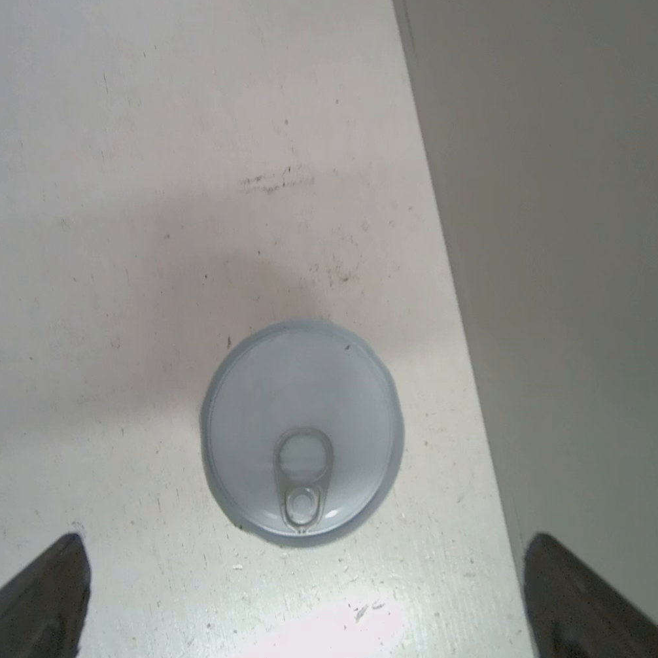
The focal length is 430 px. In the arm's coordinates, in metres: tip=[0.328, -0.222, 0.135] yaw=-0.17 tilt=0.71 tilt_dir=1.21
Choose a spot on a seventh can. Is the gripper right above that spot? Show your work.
Seventh can: pixel (303, 435)
Going straight down, the gripper lands at: (265, 507)
Offset right in the picture ~ 0.013 m
Offset up in the picture ~ 0.023 m
Picture right, in the arm's axes = (cos(yaw), sin(yaw)) = (cos(-0.17), sin(-0.17)) = (0.986, -0.169)
Picture up, in the arm's axes = (-sin(yaw), cos(yaw)) = (0.169, 0.986)
Move = offset right * picture right + offset up * picture up = 0.013 * (0.986, -0.169) + 0.023 * (0.169, 0.986) = (0.017, 0.020) m
Goal = tip + move = (0.328, -0.222) + (0.017, 0.020) = (0.345, -0.202) m
Length of the move = sqrt(0.017**2 + 0.020**2) = 0.026 m
Lined up (within 0.02 m)? 0.026 >= 0.02, so no
